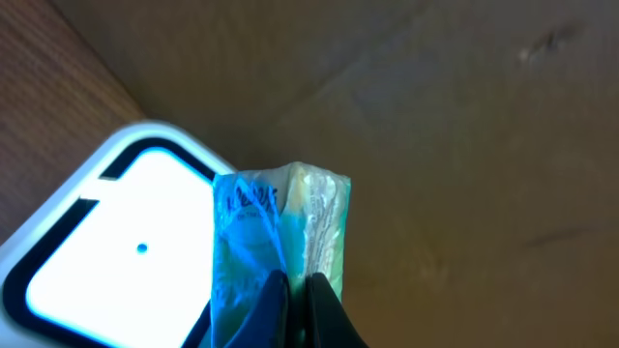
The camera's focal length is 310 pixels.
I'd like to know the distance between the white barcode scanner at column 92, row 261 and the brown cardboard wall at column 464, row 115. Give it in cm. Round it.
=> About 17 cm
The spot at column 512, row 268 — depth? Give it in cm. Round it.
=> About 18 cm
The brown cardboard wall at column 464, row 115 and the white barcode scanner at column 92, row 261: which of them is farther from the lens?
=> The brown cardboard wall
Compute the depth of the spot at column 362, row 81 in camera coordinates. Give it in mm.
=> About 166 mm
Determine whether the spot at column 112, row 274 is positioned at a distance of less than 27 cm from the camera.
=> Yes
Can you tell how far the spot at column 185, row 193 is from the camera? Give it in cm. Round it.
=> About 13 cm
